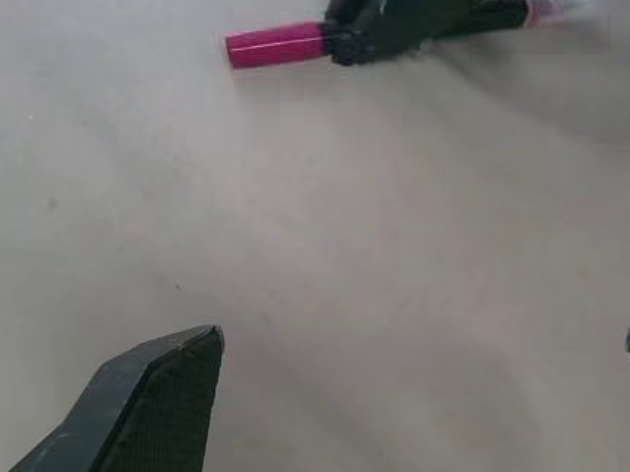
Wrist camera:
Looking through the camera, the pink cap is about 0.182 m away.
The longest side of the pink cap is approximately 0.032 m.
